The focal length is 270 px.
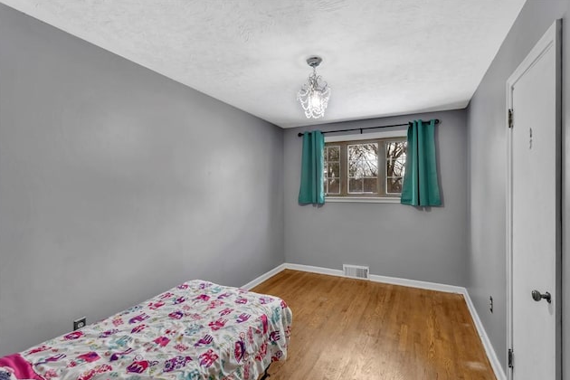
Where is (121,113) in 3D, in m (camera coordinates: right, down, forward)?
(-1.32, -0.62, 2.14)

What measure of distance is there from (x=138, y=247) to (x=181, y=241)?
460 millimetres

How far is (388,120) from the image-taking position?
3.89m

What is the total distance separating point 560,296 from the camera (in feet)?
3.60

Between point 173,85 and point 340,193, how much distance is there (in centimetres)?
284

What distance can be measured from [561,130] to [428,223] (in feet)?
9.27

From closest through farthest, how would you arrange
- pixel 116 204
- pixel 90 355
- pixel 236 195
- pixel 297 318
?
pixel 90 355, pixel 116 204, pixel 297 318, pixel 236 195

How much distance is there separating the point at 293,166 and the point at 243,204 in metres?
1.32

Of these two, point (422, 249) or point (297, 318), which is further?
point (422, 249)

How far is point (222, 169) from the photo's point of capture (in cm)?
325

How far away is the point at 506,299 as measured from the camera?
1.80 m

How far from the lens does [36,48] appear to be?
165 cm

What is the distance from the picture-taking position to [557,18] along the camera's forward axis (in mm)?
1112

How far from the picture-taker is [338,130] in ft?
13.9

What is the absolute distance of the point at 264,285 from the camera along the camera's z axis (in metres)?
3.90

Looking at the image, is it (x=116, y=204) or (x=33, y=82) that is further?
(x=116, y=204)

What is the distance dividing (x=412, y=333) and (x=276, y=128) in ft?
10.9

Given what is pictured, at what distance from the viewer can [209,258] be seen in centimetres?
303

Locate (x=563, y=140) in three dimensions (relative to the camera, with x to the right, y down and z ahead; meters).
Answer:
(1.14, -0.20, 1.09)

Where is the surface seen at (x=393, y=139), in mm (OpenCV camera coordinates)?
(1607, -748, 3973)

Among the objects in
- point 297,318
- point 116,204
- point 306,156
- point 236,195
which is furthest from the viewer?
point 306,156

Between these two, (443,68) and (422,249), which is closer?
(443,68)

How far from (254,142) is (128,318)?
2.64 meters
